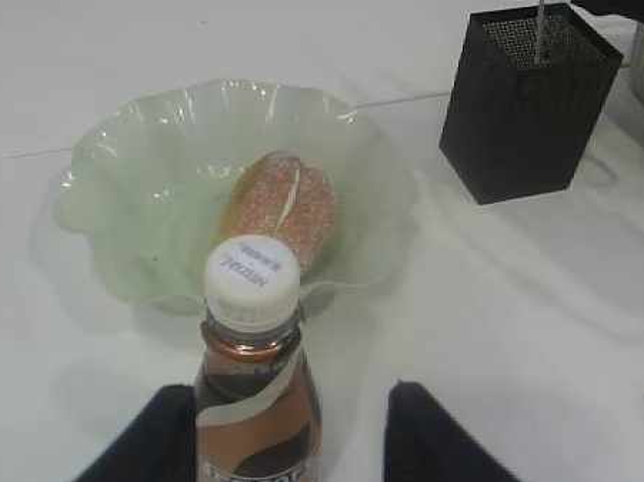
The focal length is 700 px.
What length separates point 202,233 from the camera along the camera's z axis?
469mm

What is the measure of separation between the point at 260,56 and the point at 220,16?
3.23 inches

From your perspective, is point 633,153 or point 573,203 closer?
point 573,203

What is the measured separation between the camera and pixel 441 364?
40.9 cm

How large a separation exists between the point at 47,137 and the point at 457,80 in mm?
311

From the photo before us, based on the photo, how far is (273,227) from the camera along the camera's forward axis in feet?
1.305

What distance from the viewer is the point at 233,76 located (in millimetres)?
607

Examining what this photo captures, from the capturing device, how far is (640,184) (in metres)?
0.531

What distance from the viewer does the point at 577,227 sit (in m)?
0.496

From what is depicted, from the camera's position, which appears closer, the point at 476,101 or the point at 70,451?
the point at 70,451

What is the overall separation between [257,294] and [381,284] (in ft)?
0.767

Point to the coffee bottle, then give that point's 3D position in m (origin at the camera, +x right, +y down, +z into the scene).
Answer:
(256, 394), at (-0.024, 0.056, 0.254)

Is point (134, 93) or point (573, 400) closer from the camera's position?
point (573, 400)

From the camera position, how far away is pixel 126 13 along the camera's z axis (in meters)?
0.674

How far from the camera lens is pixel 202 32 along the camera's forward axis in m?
0.657

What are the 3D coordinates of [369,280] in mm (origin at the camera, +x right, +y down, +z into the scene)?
(26, 21, 385)

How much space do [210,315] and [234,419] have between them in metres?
0.048

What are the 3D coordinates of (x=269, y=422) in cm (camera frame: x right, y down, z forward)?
(-2.0, 6.9, 26.4)
